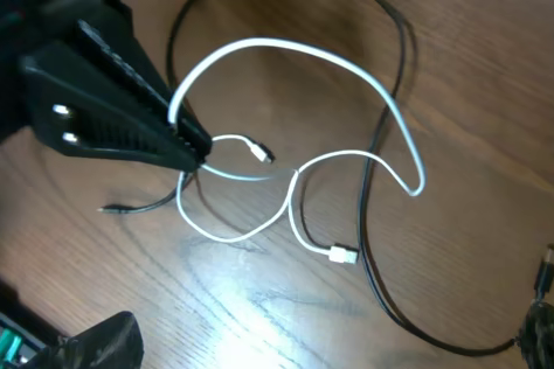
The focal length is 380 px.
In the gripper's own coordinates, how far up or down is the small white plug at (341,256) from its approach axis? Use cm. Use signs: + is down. 12.6
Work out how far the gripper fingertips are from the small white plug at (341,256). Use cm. 27.9
